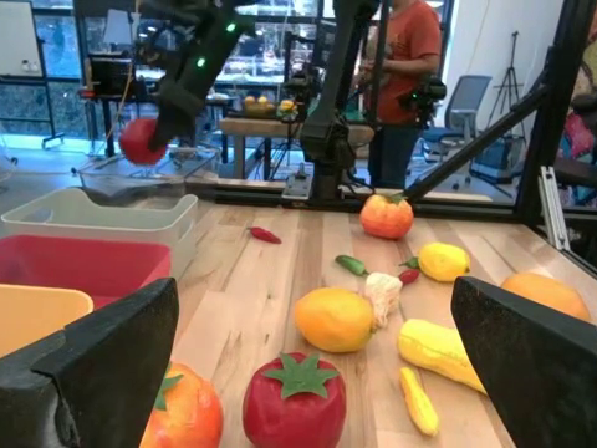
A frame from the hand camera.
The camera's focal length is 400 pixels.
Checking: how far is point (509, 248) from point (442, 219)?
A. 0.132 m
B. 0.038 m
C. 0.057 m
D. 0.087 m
A.
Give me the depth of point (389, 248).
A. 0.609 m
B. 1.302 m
A.
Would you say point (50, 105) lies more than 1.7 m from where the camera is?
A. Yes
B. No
A.
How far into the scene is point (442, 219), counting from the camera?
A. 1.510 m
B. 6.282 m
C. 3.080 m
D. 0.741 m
D.
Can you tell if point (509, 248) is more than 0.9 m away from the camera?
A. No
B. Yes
A.
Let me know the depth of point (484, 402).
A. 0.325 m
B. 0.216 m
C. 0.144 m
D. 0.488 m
A.
